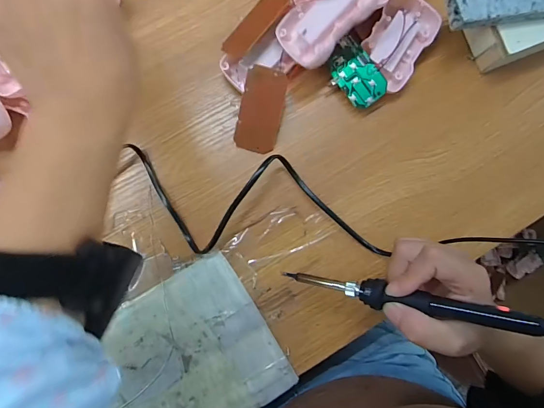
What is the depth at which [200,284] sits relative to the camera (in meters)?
0.325

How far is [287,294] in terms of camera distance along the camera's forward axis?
335 mm

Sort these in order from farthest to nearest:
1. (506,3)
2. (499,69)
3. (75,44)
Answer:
1. (499,69)
2. (506,3)
3. (75,44)

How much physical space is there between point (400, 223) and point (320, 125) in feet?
0.398

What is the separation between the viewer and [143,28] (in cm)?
34.1

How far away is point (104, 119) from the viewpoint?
208 mm

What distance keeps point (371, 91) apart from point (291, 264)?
17.9 centimetres

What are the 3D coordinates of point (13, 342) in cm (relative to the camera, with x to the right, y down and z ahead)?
(-11.1, 5.9, 16.3)

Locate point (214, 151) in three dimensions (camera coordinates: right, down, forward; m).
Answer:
(-0.053, -0.049, 0.343)

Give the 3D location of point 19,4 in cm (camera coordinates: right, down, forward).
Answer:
(-13.5, -10.7, 20.4)

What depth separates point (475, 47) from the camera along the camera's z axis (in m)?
0.344

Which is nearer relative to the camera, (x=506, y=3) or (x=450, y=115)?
(x=506, y=3)

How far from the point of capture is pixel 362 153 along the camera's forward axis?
349 millimetres

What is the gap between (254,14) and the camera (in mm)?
334

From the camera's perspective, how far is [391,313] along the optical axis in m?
0.254

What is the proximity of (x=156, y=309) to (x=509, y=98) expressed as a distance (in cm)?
39.6

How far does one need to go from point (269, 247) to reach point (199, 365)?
12.0 cm

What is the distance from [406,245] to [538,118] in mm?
225

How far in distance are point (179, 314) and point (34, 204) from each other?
0.177 meters

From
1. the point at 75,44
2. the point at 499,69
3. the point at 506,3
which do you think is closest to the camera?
the point at 75,44

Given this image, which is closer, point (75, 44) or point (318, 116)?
point (75, 44)

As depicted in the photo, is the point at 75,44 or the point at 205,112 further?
the point at 205,112

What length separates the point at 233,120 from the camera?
341 mm
